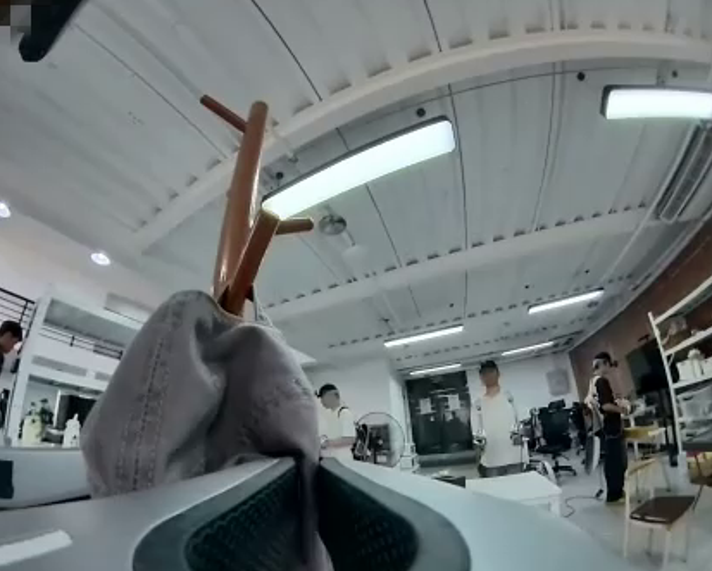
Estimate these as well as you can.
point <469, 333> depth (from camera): 5.18 m
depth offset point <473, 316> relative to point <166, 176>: 2.98 m
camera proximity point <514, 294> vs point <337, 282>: point <337, 282>
